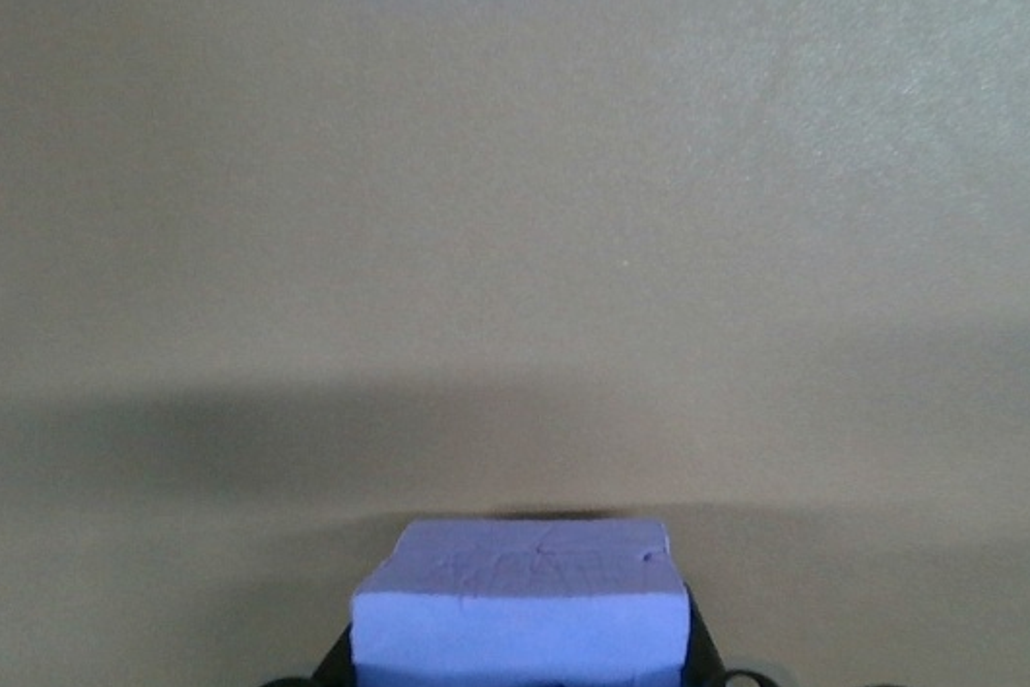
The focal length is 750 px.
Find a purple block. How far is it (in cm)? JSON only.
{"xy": [520, 647], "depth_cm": 11.8}
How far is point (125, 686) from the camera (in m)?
0.204
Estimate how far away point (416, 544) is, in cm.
15.7
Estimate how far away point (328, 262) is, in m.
0.191
